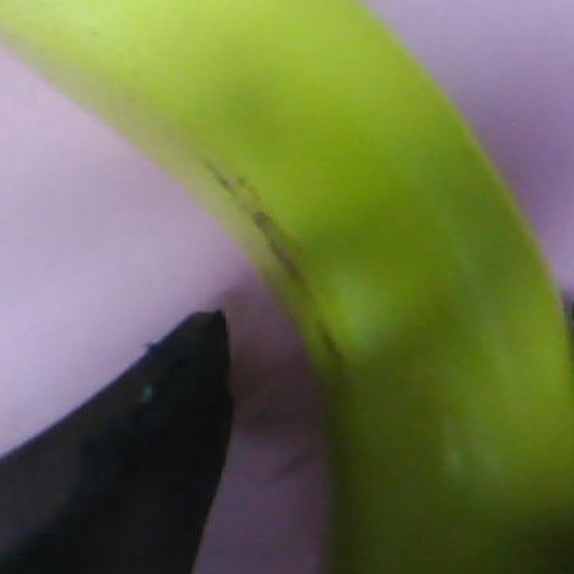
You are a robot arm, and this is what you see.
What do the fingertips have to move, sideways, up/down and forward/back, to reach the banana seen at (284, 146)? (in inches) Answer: 0.5 left / 1.6 up / 0.1 back
